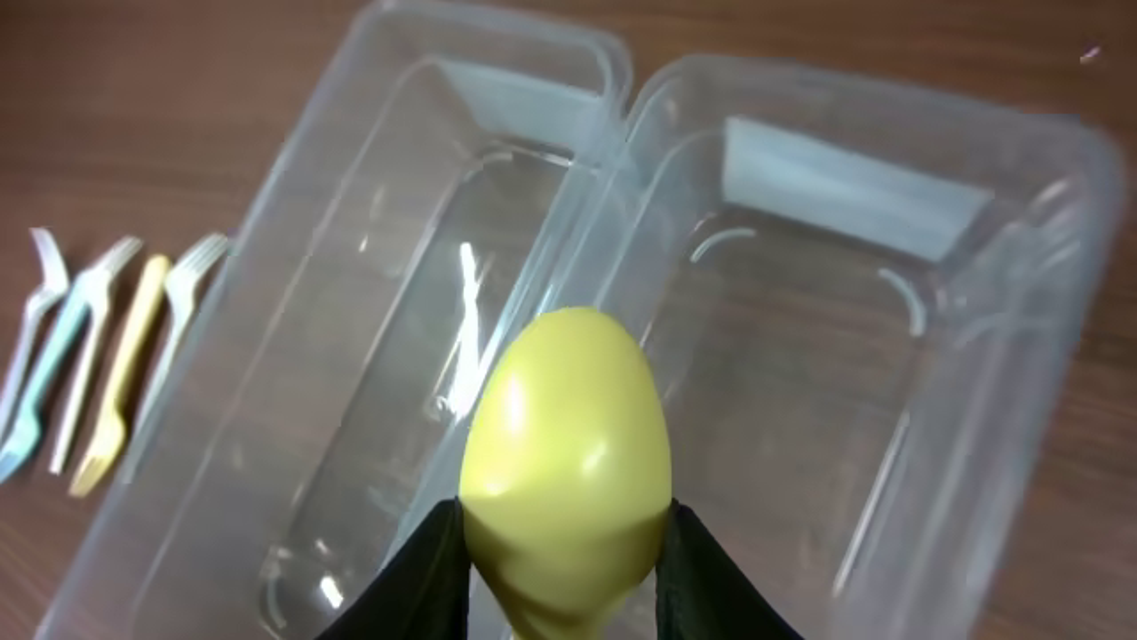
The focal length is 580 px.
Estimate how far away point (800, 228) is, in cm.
26.3
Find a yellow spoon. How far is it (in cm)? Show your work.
Position in the image: (565, 464)
Edge pixels: (462, 473), (670, 473)
Apparent span = 670 − 462 = 208 px
Physical span ≈ 3.3 cm
Depth = focal length × physical span ÷ apparent span = 580 × 3.3 ÷ 208 = 9.2 cm
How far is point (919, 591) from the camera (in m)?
0.220
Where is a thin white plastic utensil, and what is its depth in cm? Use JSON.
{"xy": [48, 292], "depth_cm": 42.3}
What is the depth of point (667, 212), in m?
0.260
